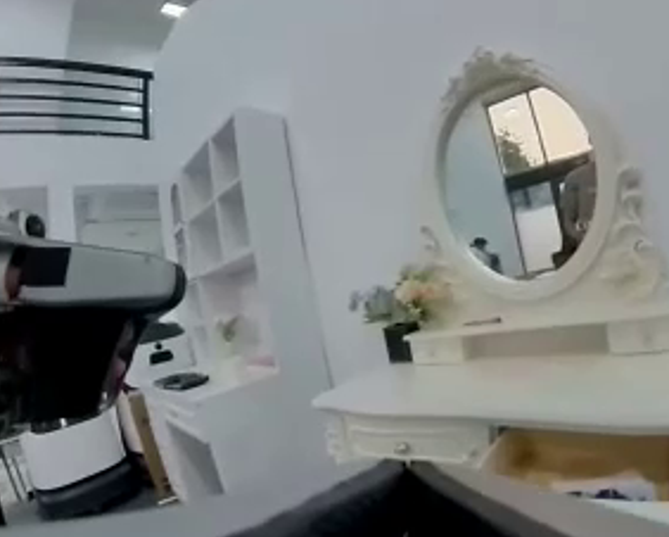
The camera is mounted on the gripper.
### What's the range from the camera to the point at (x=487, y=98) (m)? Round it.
0.97m.

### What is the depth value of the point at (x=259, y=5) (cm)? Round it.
189cm from the camera.

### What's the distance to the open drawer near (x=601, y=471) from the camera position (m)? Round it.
Estimated at 0.48m.

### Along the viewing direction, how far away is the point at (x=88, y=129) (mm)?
3352mm.

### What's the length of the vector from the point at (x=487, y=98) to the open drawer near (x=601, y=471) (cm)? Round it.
Somewhere around 102cm.

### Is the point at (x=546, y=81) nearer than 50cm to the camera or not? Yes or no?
no

